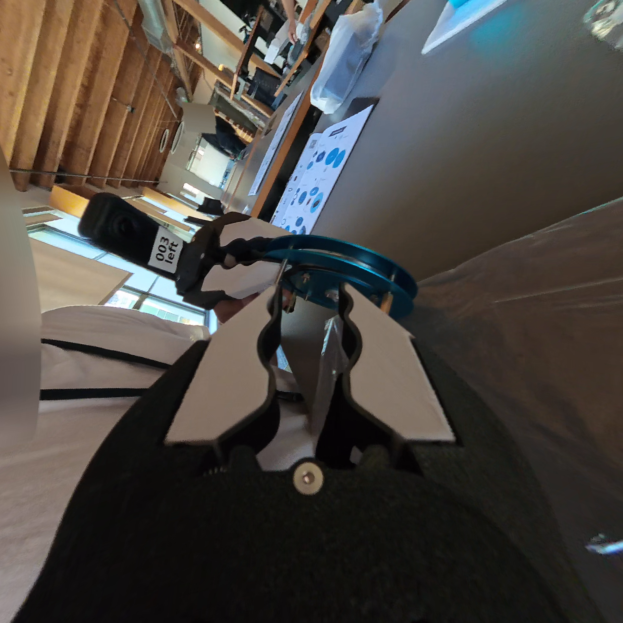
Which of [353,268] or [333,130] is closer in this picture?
[353,268]

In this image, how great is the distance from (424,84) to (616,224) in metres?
0.297

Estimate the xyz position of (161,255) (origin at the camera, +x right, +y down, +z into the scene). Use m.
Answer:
(-0.147, -0.055, 0.255)

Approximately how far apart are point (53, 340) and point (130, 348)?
2.57 inches

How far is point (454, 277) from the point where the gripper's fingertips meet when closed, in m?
0.111

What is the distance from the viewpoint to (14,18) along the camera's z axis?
2802 millimetres

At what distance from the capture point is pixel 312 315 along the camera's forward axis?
34.9 cm

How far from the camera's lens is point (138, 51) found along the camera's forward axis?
488.3cm

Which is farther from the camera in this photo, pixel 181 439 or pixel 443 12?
pixel 443 12

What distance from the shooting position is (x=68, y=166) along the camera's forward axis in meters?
4.456

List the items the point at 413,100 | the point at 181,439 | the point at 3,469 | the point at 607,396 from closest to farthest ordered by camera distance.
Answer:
the point at 181,439 → the point at 607,396 → the point at 3,469 → the point at 413,100

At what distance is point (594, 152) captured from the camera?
143mm

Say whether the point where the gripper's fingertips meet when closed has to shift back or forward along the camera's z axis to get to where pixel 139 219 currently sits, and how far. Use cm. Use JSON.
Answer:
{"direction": "forward", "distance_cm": 7.8}

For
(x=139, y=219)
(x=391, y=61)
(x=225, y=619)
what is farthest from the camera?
(x=391, y=61)

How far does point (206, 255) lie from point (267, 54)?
3.358 metres

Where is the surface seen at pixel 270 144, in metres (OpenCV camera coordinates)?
(-0.212, -0.857, 1.342)

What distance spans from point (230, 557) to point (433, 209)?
0.258m

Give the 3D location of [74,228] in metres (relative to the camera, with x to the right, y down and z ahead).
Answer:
(-3.415, -1.197, 3.760)

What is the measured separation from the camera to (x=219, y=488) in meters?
0.050

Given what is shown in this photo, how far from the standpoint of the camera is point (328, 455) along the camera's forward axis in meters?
0.224

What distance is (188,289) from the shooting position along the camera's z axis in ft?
0.805

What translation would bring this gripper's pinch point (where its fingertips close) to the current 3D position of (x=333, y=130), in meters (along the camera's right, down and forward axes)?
(0.045, -0.350, 0.376)

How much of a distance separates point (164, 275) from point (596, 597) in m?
0.338

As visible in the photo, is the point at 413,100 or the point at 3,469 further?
the point at 413,100

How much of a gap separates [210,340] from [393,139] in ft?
1.168

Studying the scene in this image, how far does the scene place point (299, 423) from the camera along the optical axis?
277 mm

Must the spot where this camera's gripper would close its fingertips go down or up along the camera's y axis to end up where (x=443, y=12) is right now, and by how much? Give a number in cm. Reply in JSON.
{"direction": "up", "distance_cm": 35.4}
